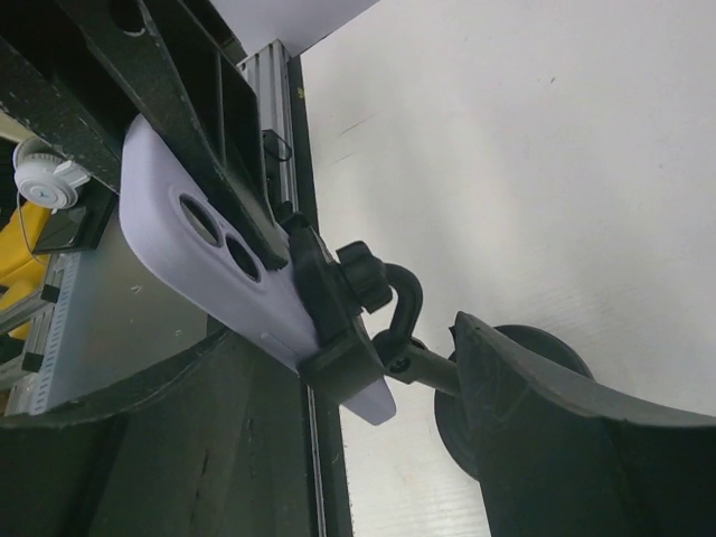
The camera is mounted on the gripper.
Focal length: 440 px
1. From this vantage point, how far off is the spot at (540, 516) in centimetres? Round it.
About 8 centimetres.
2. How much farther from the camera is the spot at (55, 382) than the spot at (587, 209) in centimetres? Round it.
About 31 centimetres.
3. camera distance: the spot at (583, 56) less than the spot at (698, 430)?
No.
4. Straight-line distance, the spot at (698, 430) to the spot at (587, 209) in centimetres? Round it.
About 34 centimetres.
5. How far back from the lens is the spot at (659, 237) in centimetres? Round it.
About 31 centimetres.
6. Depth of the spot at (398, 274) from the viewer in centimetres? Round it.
About 17 centimetres.
